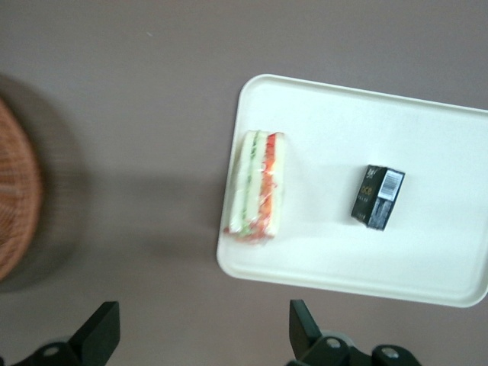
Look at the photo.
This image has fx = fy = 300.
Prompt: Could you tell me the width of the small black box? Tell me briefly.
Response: Approximately 4.6 centimetres.

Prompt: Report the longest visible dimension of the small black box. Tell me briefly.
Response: My estimate is 7.0 centimetres.

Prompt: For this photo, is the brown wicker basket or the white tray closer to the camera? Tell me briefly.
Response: The brown wicker basket sits closer.

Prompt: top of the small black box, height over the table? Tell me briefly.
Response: Its top is 5.4 centimetres up.

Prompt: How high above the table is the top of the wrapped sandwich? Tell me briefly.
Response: It reaches 10.6 centimetres.

